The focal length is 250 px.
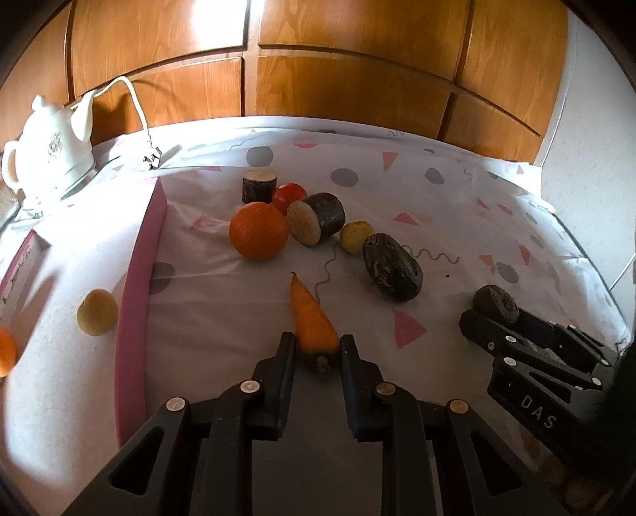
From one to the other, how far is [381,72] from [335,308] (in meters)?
0.424

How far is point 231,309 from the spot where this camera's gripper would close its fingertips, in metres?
0.050

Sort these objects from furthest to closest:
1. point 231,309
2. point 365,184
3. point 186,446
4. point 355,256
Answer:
point 365,184, point 355,256, point 231,309, point 186,446

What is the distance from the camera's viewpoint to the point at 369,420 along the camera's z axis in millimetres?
67

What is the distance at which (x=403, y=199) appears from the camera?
0.820ft

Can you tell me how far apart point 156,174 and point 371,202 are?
236mm

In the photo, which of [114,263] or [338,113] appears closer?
[114,263]

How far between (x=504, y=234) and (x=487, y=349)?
21.7 cm

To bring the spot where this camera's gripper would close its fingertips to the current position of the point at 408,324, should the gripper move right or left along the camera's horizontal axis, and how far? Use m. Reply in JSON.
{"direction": "right", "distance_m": 0.057}

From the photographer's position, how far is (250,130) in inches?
13.32

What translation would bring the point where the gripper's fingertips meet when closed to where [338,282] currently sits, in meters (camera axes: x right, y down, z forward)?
(0.014, -0.031, 0.026)

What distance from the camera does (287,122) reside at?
1.138ft

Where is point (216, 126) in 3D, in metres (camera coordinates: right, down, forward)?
(-0.161, -0.243, 0.318)

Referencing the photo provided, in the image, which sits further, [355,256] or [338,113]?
[338,113]

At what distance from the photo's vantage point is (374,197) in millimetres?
243

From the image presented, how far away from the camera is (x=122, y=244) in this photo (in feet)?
0.495

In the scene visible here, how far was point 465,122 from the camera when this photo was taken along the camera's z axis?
375 millimetres

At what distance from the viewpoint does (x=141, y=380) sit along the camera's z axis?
0.088 meters

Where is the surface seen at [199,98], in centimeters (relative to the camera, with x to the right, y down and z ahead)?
(-19.9, -30.4, 29.8)

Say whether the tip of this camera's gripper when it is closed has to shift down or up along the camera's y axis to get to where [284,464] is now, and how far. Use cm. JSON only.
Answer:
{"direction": "down", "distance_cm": 4.6}

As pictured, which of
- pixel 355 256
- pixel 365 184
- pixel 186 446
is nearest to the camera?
pixel 186 446

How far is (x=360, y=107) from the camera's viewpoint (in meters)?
0.357

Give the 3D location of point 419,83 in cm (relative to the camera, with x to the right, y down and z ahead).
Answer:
(19.3, -36.1, 31.9)

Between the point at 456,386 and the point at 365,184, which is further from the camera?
the point at 365,184

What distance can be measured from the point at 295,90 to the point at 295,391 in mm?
427

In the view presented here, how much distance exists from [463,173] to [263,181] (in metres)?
0.295

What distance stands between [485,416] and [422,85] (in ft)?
1.655
